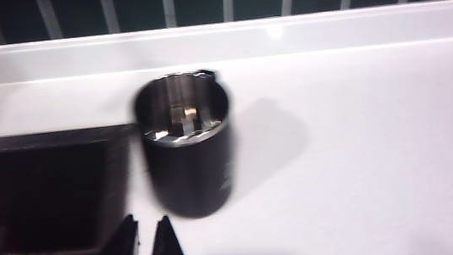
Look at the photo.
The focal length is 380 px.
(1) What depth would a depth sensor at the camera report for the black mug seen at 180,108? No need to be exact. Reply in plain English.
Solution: 36 centimeters, roughly.
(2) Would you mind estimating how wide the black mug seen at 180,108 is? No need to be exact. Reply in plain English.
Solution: Probably around 7 centimeters.
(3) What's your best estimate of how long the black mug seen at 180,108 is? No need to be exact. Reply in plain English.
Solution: Looks like 13 centimeters.
